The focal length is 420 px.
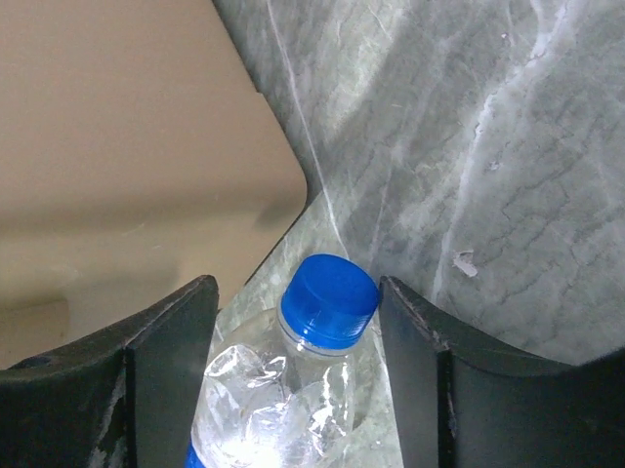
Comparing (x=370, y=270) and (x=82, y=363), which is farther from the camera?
(x=370, y=270)

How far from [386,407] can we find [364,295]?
2.16 inches

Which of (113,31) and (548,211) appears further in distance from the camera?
(113,31)

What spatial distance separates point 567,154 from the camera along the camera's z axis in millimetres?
102

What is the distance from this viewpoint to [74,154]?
0.390 ft

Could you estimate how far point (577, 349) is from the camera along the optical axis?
10.5cm

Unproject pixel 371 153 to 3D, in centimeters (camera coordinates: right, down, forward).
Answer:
(2.1, -2.9, 15.3)

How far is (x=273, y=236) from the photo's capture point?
0.181 metres

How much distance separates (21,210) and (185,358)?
5.5cm

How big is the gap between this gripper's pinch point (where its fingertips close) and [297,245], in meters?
0.048

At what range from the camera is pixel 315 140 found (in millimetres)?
177

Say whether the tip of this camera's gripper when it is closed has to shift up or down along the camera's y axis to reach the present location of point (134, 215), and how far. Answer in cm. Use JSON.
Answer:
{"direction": "up", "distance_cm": 2.3}

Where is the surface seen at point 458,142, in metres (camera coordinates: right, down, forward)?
(0.043, -0.027, 0.125)

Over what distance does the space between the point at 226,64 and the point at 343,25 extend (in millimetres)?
55

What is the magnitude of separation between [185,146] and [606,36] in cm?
12.0

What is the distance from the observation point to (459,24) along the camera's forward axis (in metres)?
0.120

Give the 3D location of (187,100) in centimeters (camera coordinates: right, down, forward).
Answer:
(-4.6, -4.9, 15.5)

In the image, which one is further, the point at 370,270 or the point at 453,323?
the point at 370,270

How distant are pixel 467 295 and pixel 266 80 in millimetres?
136

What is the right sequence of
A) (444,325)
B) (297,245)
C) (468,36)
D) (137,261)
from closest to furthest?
1. (444,325)
2. (468,36)
3. (137,261)
4. (297,245)

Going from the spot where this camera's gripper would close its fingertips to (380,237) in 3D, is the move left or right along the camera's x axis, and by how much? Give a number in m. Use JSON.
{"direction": "right", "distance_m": 0.029}

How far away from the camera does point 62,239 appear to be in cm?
11.4

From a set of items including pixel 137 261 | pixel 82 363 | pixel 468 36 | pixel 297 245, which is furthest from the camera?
pixel 297 245

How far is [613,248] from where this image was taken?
9.6 cm

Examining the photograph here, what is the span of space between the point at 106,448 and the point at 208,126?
112 millimetres

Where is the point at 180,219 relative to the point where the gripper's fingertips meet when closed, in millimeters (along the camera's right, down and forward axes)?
(-37, -22, -15)

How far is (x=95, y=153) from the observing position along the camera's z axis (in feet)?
0.402
